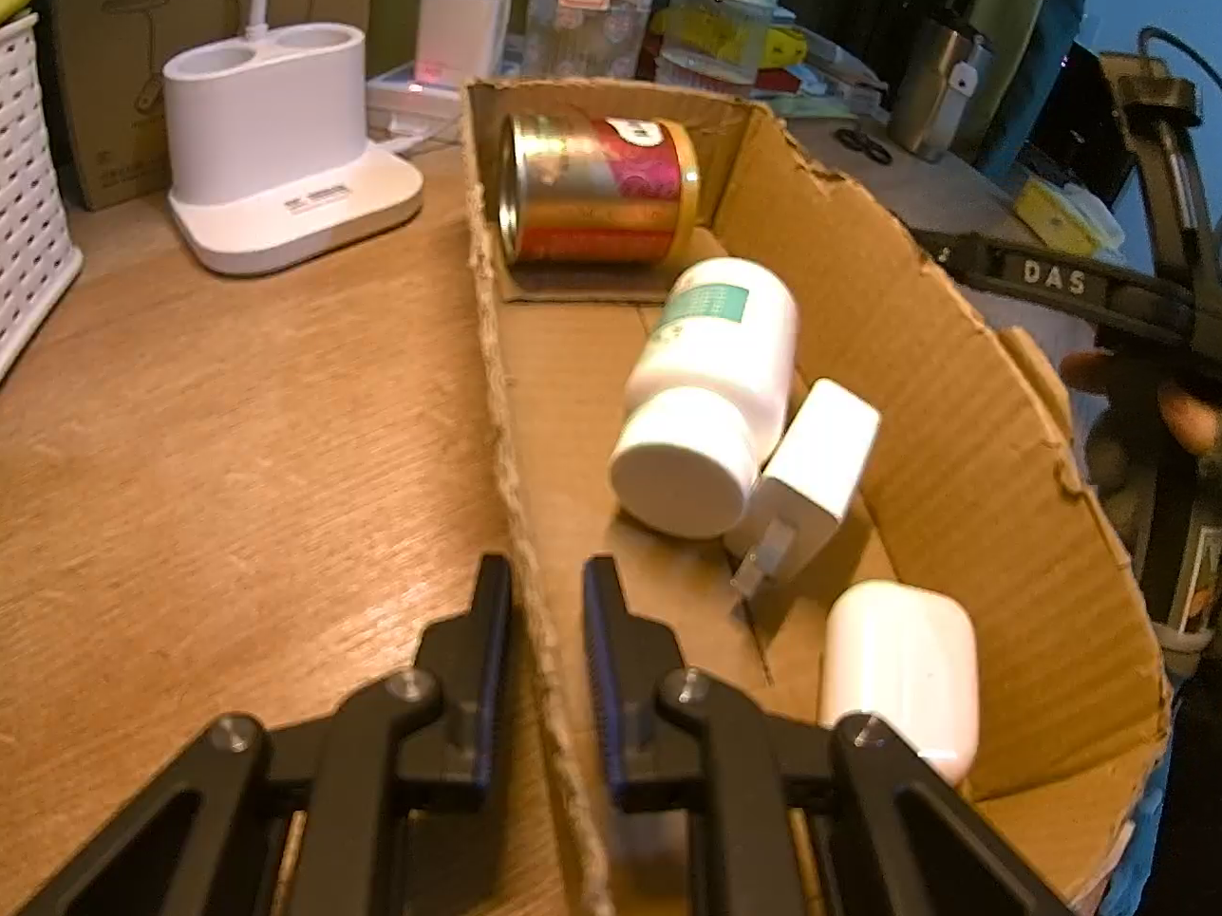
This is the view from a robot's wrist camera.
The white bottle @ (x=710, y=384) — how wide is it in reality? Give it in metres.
0.039 metres
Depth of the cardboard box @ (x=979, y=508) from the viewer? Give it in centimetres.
12.0 centimetres
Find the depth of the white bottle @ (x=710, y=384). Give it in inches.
5.2 inches
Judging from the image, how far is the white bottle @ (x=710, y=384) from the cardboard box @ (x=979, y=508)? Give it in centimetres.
8.2 centimetres
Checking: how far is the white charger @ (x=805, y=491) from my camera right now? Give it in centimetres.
11.8 centimetres
